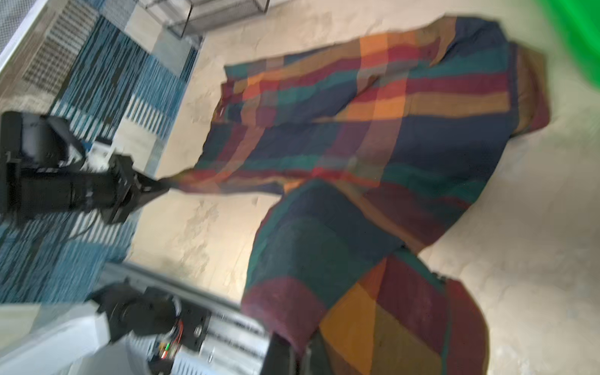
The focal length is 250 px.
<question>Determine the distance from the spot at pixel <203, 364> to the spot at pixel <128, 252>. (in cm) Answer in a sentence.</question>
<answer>Measured point to point, the spot at pixel <203, 364> and the spot at pixel <128, 252> are 35.4 cm apart.</answer>
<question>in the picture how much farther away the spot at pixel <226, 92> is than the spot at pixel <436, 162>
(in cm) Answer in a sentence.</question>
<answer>Behind the spot at pixel <436, 162>, at a greater camera distance, sits the spot at pixel <226, 92>, by 27.1 cm.</answer>
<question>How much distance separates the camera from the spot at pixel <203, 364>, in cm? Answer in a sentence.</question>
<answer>In this image, the depth of the spot at pixel <203, 364> is roughly 46.1 cm.</answer>
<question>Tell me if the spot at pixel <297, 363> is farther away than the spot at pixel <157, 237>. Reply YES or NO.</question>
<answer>NO.</answer>
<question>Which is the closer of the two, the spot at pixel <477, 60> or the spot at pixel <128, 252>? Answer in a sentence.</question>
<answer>Checking the spot at pixel <477, 60> against the spot at pixel <128, 252>, the one with less depth is the spot at pixel <477, 60>.</answer>
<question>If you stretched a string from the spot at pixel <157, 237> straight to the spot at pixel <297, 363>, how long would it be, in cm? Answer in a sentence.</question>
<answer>Going straight from the spot at pixel <157, 237> to the spot at pixel <297, 363> covers 65.0 cm.</answer>
